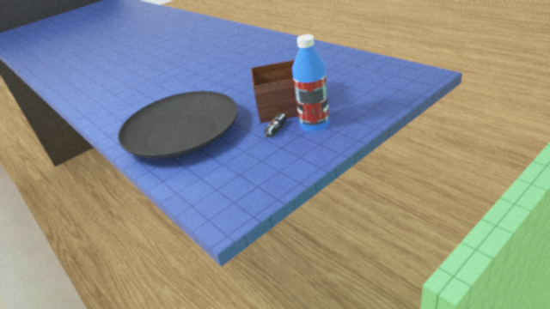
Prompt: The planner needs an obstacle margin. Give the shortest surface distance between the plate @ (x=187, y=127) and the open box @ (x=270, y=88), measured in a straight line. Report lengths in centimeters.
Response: 4.3

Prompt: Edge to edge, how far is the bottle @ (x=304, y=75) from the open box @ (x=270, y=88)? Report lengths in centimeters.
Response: 0.8

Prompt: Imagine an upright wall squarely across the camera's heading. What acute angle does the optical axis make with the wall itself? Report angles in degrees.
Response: 55

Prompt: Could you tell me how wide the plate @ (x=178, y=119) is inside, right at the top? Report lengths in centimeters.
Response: 25.6

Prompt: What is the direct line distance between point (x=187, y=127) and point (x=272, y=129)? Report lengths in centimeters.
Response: 21.4

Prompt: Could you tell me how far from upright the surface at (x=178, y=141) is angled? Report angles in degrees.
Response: 90

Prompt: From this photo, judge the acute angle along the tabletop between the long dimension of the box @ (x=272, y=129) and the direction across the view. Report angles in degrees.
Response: 61

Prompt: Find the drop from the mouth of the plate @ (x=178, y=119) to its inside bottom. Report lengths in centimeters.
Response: 3.4

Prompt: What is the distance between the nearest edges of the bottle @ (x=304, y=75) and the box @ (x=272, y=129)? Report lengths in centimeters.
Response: 3.1

